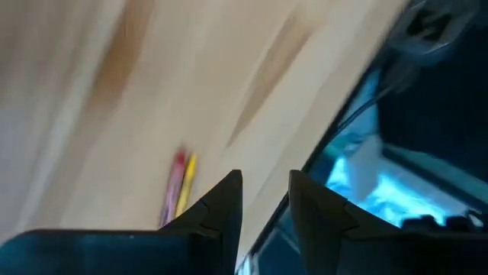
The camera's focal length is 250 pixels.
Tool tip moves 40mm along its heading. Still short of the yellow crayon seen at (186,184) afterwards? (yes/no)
Yes
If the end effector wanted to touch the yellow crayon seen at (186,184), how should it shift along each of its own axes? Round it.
Left by 0.06m, down by 0.04m, forward by 0.07m
